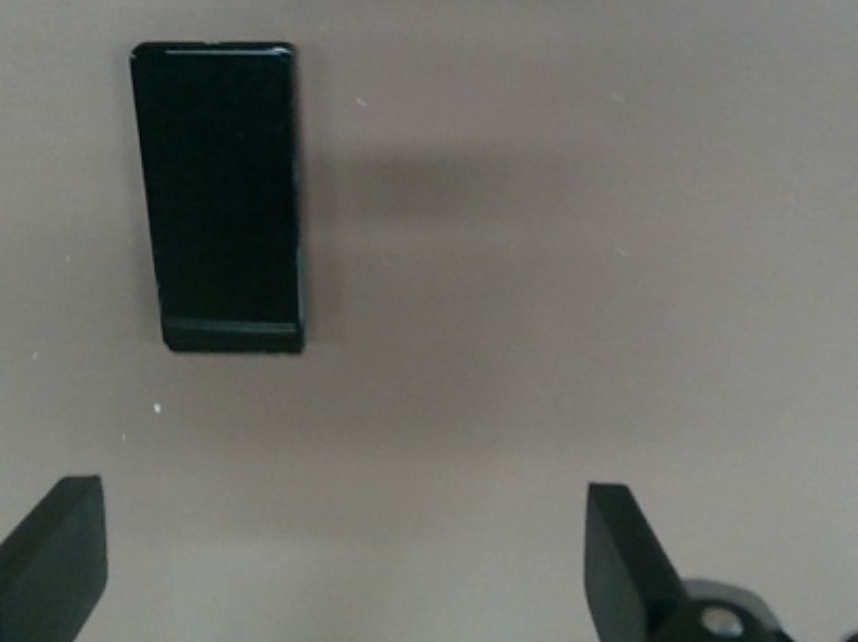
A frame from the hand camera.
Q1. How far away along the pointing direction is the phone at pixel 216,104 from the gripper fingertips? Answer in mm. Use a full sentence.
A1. In the gripper's forward direction, the gap from the tips to the phone at pixel 216,104 measures 212 mm.

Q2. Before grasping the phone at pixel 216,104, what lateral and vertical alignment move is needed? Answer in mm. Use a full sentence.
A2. Lining up the fingers on the phone at pixel 216,104 means moving them 72 mm left and 80 mm up.

